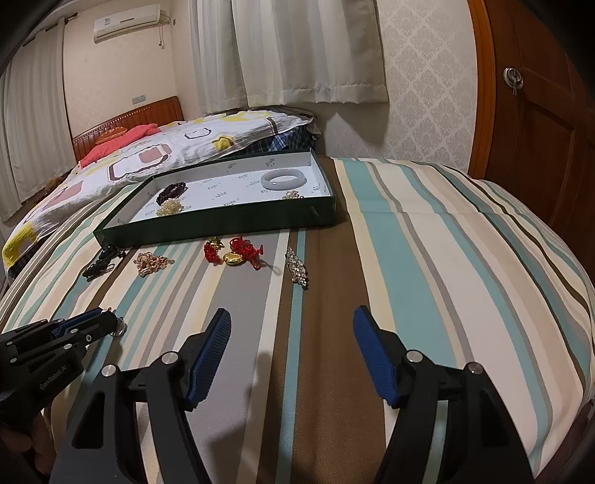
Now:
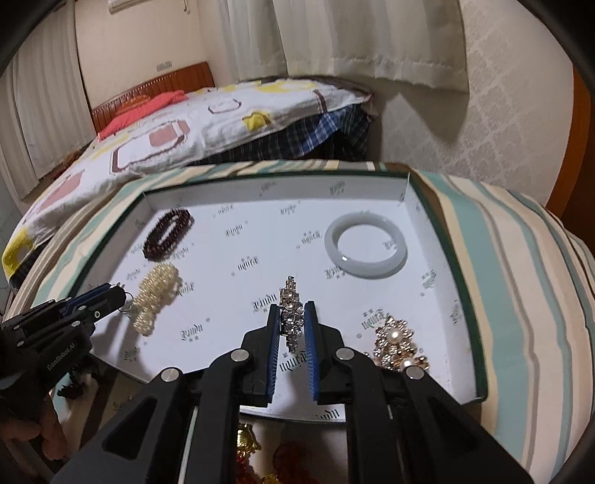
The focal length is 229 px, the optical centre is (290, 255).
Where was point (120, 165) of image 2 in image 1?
[117, 175]
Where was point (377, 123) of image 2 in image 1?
[321, 140]
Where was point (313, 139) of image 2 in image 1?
hidden
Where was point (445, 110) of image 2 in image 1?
[371, 120]
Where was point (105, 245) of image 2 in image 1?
[129, 199]
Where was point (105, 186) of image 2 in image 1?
[106, 190]
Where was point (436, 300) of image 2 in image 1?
[320, 193]
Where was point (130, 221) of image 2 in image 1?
[144, 190]
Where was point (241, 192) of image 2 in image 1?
[216, 171]
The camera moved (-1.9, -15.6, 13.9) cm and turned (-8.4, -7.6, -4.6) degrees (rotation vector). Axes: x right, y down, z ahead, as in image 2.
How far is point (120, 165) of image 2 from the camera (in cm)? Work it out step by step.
Match in image 1: (117, 175)
Lens distortion: too large to triangulate
Depth ≈ 46.6 cm
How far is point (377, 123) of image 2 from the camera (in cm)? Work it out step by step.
Match in image 1: (321, 140)
Lens distortion: too large to triangulate
Depth ≈ 73.7 cm
